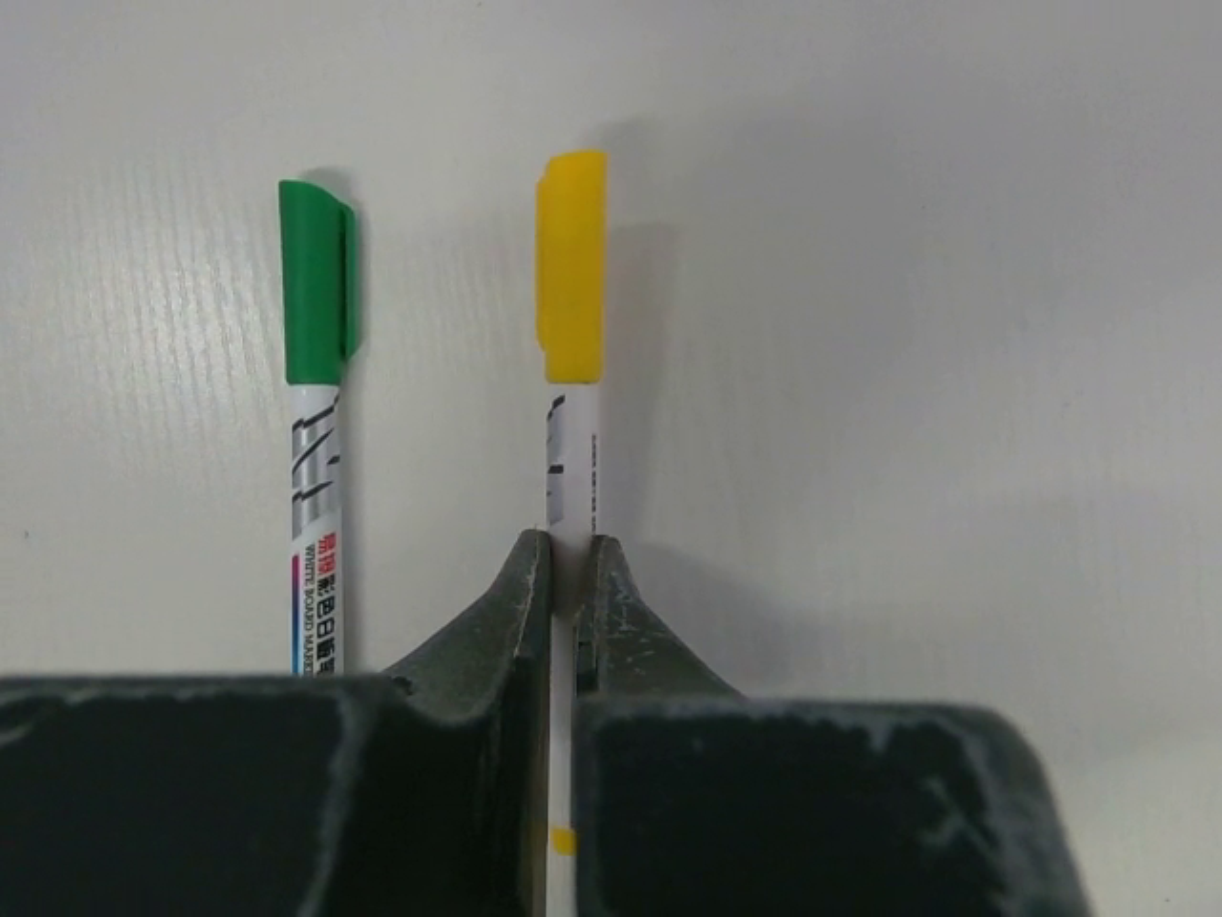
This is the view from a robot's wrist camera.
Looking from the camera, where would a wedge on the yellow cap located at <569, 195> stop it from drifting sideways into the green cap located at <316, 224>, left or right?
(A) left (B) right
(A) left
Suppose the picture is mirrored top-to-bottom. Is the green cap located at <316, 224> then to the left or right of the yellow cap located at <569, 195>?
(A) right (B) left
(B) left
